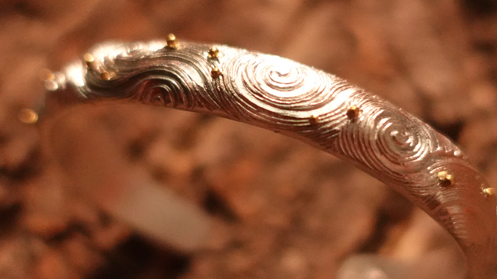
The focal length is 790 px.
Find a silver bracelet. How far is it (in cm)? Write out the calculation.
Pixel: (280, 113)
Edge pixels: (45, 81), (496, 214)
Span in the image = sqrt((496 - 45)**2 + (214 - 81)**2) = 470 px
Real span ~ 6.0 cm
Depth = focal length * real span / span in the image = 790 * 6.0 / 470 = 10.1 cm
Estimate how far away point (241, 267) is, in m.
0.132
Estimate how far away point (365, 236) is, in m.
0.134
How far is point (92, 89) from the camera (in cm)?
10.8
